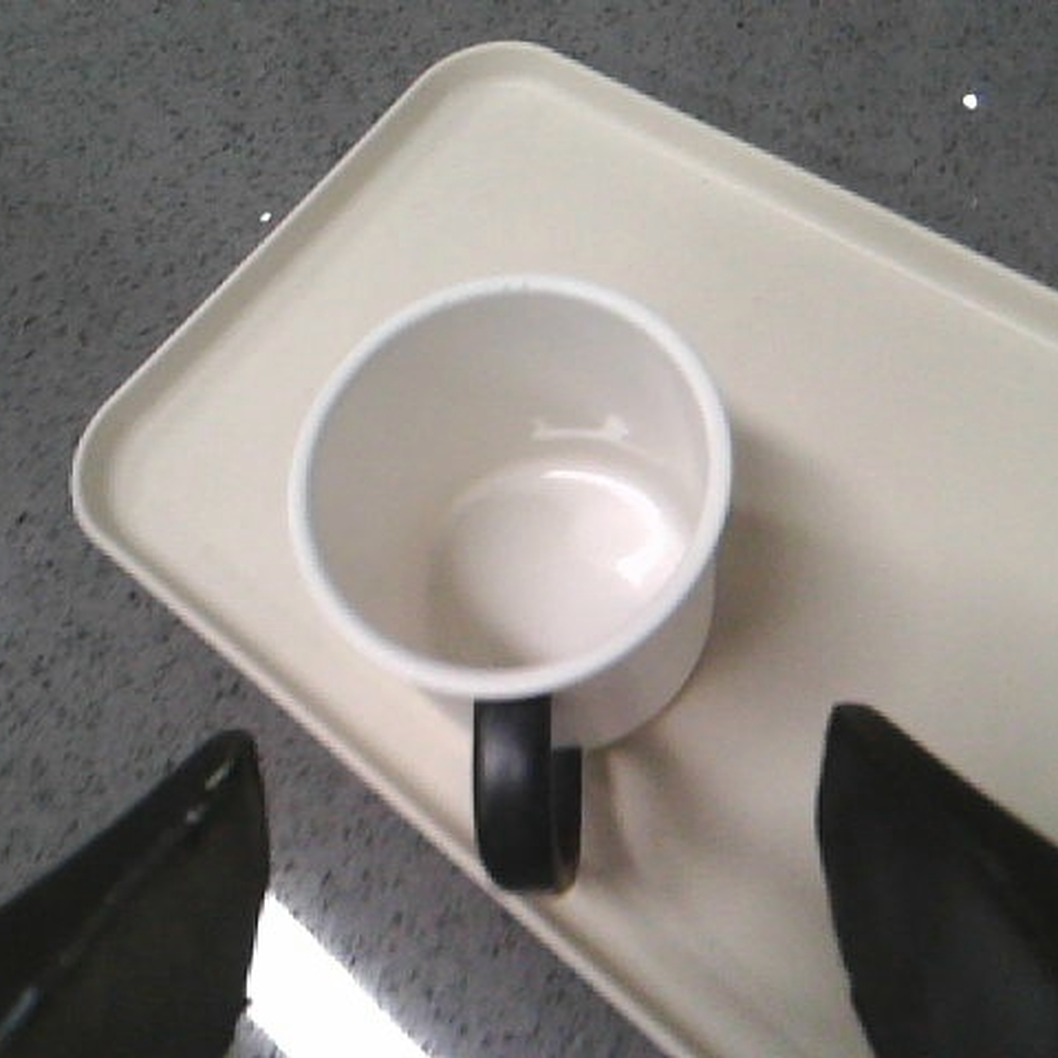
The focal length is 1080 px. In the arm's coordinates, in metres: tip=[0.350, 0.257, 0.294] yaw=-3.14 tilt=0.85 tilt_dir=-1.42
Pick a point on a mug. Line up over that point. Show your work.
Mug: at (512, 468)
Spot straight below the gripper: (678, 955)
Gap right in the image ~ -0.038 m
Gap up in the image ~ 0.132 m
Image right, in the arm's axes = (cos(yaw), sin(yaw)) = (cos(-3.14), sin(-3.14)) = (-1.000, -0.002)
Image up, in the arm's axes = (-sin(yaw), cos(yaw)) = (0.002, -1.000)
Move = gap right * image right + gap up * image up = -0.038 * (-1.000, -0.002) + 0.132 * (0.002, -1.000) = (0.038, -0.132) m
New position = tip + move = (0.350, 0.257) + (0.038, -0.132) = (0.388, 0.125) m
Distance to move = sqrt(0.038**2 + (-0.132)**2) = 0.137 m
Lined up before moving (within 0.02 m)? 0.137 >= 0.02, so no
